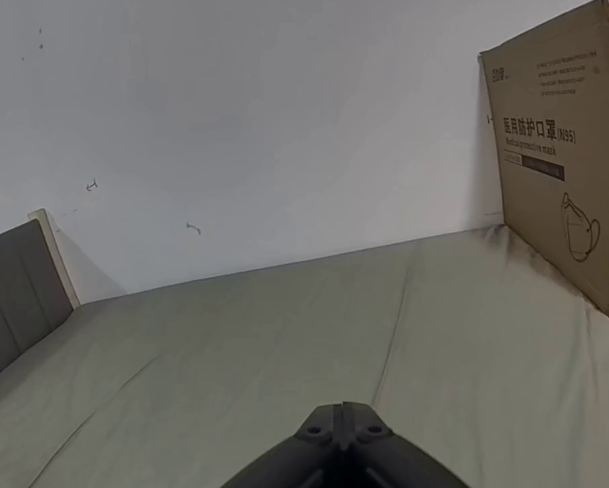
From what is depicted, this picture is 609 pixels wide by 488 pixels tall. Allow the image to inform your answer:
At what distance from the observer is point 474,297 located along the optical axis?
67.2 centimetres

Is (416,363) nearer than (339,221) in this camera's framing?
Yes

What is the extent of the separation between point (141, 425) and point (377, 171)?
85.6 centimetres

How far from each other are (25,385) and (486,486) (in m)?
0.986

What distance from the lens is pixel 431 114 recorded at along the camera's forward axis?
0.983 meters

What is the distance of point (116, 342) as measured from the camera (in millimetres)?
876

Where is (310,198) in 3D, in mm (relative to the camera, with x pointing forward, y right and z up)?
(1101, 16, 132)

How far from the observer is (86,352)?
85.8 centimetres

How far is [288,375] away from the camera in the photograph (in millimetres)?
597

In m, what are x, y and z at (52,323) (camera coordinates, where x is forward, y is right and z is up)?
(1.140, -0.888, -0.269)

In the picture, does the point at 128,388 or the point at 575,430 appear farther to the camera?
the point at 128,388

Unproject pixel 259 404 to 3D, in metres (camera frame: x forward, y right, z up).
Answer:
(0.540, -0.070, -0.239)

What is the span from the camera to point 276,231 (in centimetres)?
114.4

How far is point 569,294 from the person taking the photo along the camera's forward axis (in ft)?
1.912

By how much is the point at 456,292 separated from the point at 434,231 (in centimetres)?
40.6

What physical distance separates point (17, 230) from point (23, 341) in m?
0.368

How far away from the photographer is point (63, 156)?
1.151 metres

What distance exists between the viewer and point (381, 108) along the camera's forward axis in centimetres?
99.7

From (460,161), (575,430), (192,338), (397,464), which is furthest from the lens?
(460,161)

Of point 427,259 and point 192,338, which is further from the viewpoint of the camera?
point 427,259

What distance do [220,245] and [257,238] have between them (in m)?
0.126

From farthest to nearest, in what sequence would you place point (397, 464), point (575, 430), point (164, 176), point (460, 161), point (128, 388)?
point (164, 176)
point (460, 161)
point (128, 388)
point (575, 430)
point (397, 464)

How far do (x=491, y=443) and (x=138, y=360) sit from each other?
70.1 centimetres
